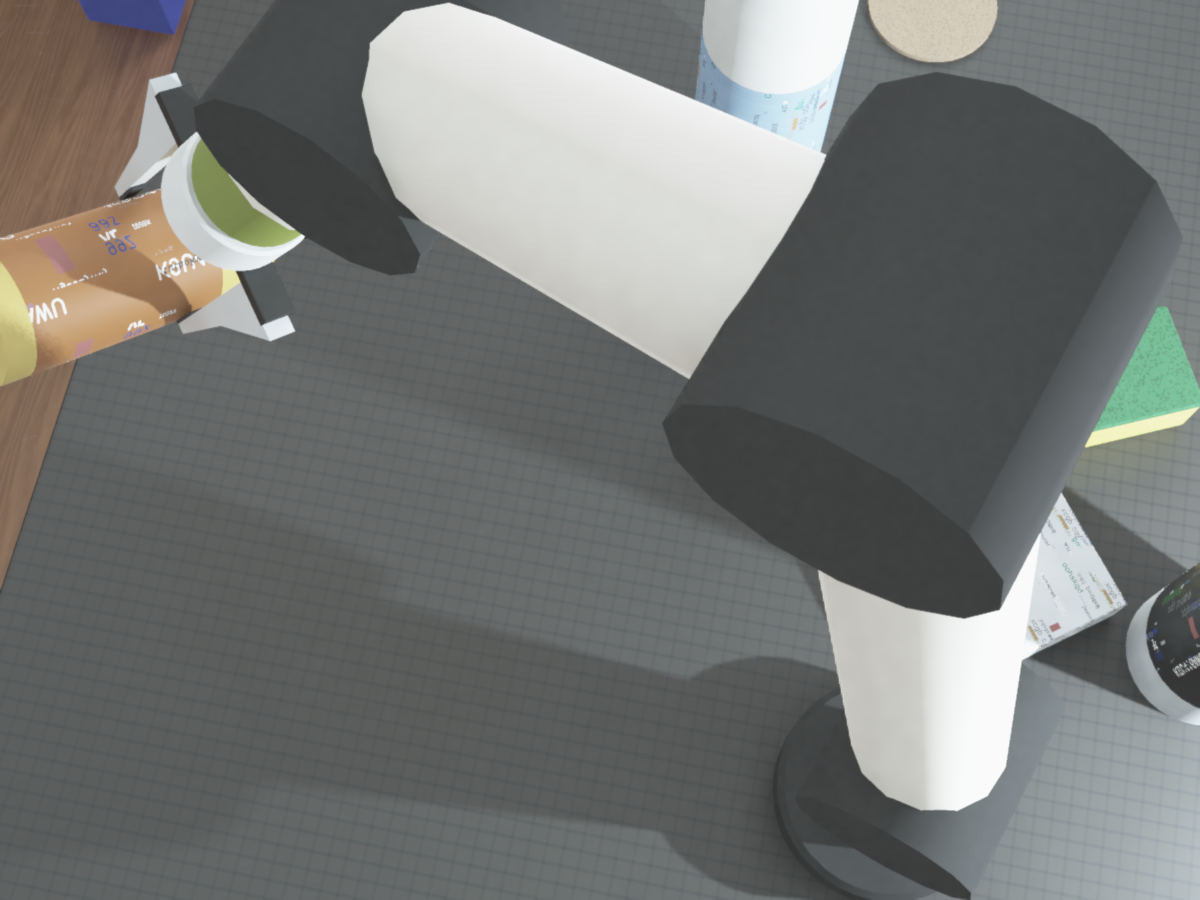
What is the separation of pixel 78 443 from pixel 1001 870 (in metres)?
0.642

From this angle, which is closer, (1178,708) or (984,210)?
(984,210)

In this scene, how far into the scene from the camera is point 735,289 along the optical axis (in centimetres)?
42.4

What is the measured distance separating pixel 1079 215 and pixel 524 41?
0.695 feet

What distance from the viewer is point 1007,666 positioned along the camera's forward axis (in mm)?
596

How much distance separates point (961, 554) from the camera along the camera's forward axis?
384mm

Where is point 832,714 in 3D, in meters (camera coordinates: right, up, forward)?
(0.138, -0.158, 0.949)

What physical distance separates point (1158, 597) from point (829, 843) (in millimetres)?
249

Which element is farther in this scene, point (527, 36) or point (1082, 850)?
point (1082, 850)

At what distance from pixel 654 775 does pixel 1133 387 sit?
38.9 centimetres

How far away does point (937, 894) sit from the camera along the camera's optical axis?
0.949 m

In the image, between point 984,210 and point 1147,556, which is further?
point 1147,556

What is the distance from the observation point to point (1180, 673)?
3.028ft

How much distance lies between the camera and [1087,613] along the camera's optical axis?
971 millimetres

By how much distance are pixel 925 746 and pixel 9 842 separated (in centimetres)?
59.0

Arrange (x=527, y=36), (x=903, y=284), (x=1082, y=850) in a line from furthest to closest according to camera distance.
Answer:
1. (x=1082, y=850)
2. (x=527, y=36)
3. (x=903, y=284)

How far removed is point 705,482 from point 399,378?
0.638 meters

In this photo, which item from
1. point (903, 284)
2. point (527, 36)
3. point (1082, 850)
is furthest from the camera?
point (1082, 850)

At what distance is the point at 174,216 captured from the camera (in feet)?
2.263

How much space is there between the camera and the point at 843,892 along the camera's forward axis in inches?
36.71

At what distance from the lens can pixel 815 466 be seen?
1.267 ft

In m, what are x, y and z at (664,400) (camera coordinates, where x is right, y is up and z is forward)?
(0.043, 0.033, 1.052)

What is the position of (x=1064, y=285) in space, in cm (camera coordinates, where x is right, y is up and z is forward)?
(11.3, 4.0, 38.6)
